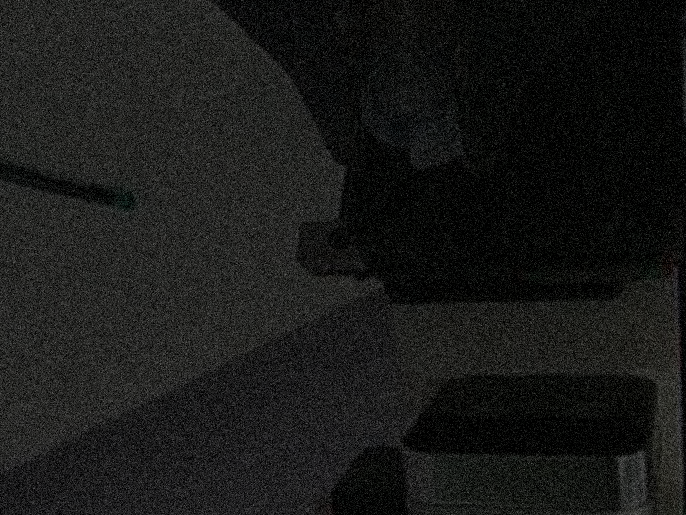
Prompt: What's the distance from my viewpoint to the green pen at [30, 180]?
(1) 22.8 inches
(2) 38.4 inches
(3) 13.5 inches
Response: (1)

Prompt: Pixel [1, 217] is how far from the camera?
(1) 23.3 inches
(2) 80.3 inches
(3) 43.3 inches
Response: (1)

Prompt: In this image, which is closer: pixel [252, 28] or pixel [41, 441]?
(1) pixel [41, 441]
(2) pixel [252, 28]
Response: (2)

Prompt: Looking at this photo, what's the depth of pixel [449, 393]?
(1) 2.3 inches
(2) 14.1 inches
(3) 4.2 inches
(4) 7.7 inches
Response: (4)

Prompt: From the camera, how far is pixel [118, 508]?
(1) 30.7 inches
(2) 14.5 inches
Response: (1)

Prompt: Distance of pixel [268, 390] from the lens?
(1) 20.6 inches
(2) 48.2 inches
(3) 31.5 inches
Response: (3)

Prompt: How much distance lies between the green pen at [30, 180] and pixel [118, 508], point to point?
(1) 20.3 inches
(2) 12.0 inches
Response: (2)

